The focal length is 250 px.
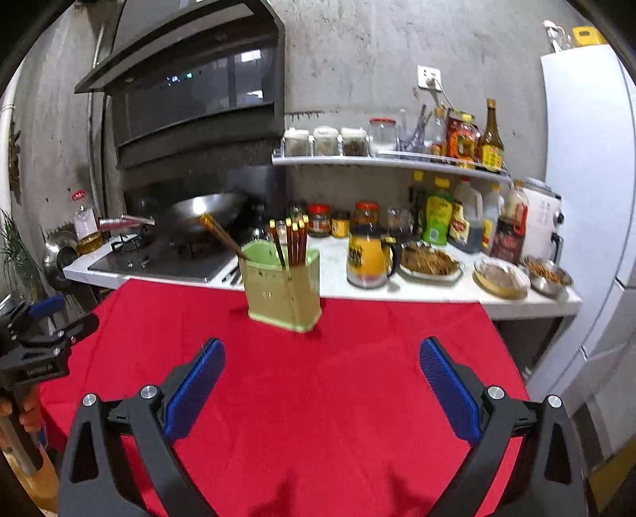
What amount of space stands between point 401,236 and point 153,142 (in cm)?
111.8

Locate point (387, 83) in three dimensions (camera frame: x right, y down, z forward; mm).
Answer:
(230, -646, 638)

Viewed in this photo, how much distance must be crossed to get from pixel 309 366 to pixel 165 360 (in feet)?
0.86

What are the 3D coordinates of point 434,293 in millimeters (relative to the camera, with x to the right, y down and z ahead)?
(274, 53, 546)

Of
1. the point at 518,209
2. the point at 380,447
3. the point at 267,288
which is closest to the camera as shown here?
the point at 380,447

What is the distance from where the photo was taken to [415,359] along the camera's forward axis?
1.218 feet

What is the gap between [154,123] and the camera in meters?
0.72

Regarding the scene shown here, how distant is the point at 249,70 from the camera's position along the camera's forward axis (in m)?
0.61

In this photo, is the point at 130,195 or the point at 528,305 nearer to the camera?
the point at 528,305

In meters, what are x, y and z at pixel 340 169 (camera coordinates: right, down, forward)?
(0.071, -0.362, 0.814)

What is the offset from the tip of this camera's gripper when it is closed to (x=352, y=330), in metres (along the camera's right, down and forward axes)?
(0.058, 0.073, 0.315)

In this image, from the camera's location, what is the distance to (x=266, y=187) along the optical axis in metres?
0.88

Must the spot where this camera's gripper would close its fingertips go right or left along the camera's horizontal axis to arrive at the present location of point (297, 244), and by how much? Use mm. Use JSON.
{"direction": "left", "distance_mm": 33}

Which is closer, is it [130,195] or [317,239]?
[317,239]

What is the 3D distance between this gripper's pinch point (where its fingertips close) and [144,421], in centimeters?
9.8

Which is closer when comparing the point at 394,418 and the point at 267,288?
the point at 394,418

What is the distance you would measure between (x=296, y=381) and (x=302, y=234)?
0.715 feet

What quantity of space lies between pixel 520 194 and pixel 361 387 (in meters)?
0.73

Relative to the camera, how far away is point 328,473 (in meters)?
0.21

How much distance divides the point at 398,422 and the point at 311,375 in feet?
0.50

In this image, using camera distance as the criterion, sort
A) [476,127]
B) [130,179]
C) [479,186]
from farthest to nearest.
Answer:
[130,179]
[479,186]
[476,127]

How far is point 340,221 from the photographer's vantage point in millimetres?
848

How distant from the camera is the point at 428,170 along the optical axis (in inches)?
28.99

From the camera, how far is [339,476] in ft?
0.69

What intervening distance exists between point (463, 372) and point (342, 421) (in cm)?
26.2

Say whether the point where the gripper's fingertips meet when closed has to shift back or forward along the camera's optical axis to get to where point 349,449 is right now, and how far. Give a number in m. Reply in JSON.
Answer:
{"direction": "forward", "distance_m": 0.114}

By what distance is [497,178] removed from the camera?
0.61m
